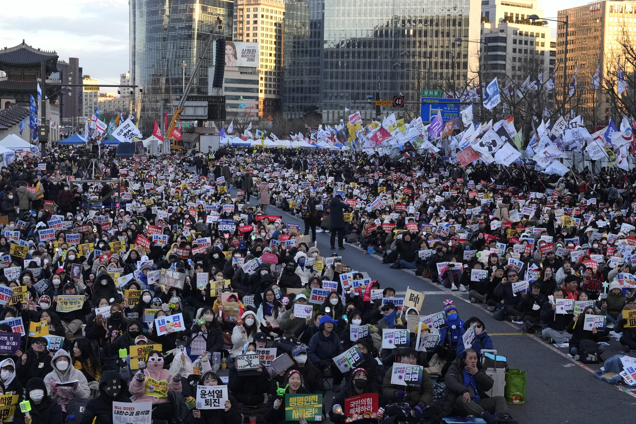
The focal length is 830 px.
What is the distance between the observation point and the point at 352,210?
99.1ft

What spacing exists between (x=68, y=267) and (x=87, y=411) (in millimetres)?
7511

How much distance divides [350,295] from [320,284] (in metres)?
0.75

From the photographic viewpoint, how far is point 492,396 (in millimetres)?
11150

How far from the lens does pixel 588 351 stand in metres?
13.7

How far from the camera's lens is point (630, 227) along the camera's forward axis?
71.8 ft

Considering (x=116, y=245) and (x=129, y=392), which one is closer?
(x=129, y=392)

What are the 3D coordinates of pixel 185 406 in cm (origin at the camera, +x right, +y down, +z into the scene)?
(-169, 248, 1061)

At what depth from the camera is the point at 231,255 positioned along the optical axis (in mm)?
19232

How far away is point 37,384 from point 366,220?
1942 cm

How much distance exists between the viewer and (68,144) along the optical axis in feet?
262

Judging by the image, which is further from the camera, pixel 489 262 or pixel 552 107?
pixel 552 107

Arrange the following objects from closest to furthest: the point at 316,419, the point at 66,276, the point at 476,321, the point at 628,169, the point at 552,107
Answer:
the point at 316,419 < the point at 476,321 < the point at 66,276 < the point at 628,169 < the point at 552,107

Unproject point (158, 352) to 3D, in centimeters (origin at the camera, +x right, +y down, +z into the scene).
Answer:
(-221, 196, 1155)

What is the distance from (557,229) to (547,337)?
9.77 m

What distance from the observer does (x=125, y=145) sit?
150 feet

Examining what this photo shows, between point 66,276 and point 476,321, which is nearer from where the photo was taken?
point 476,321

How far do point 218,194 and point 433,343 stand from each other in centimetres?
2144

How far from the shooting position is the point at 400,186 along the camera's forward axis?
37726 millimetres

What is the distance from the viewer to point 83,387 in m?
10.9

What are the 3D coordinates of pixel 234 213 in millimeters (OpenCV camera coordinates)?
(-2655, 41, 26560)

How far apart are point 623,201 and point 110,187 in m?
19.9

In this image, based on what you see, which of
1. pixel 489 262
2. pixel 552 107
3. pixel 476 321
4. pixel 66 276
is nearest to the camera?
pixel 476 321
